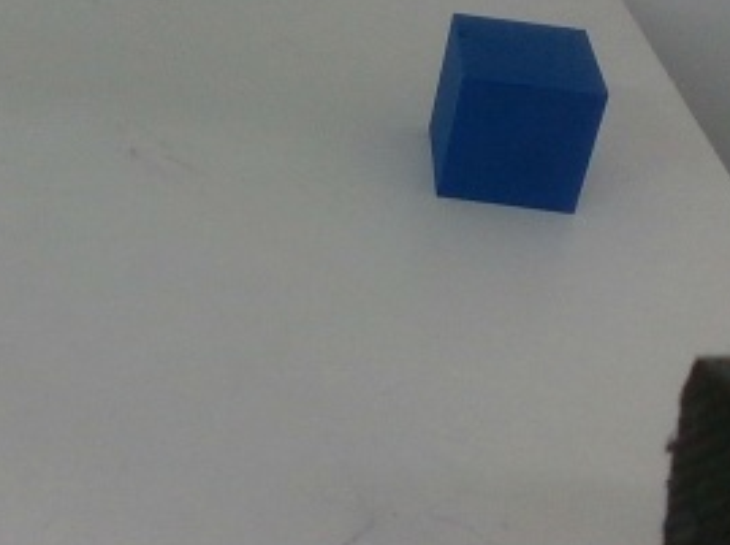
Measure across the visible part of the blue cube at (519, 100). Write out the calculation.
True size ≈ 6.9 cm
Endpoints: (507, 203), (529, 23)
Apparent size = √((529 − 507)² + (203 − 23)²) = 181 px
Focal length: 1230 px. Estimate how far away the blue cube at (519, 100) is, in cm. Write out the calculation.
Distance from the camera = focal length × true size / apparent size = 1230 × 6.9 / 181 = 46.9 cm
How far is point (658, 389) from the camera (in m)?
0.379
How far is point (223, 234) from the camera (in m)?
0.419
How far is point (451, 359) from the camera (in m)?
0.379
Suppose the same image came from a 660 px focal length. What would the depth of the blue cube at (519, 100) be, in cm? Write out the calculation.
Distance from the camera = focal length × true size / apparent size = 660 × 6.9 / 181 = 25.2 cm
